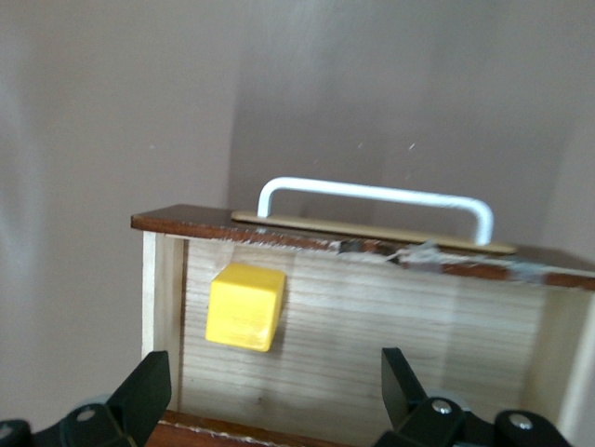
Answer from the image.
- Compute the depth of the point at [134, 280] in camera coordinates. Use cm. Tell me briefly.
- The range from the camera to the point at [134, 280] is 45.2 centimetres.
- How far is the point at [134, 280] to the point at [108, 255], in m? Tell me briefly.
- The distance separating the point at [134, 280] and the point at [108, 255] is roughly 0.045 metres.
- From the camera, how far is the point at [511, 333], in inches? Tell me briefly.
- From where the picture was taken, the point at [511, 333] is about 11.6 inches away.
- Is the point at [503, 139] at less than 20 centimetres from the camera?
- No.
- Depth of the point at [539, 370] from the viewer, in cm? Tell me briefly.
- The distance from the camera to the point at [539, 370] is 29.3 centimetres.
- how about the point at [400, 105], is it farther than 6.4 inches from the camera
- Yes.
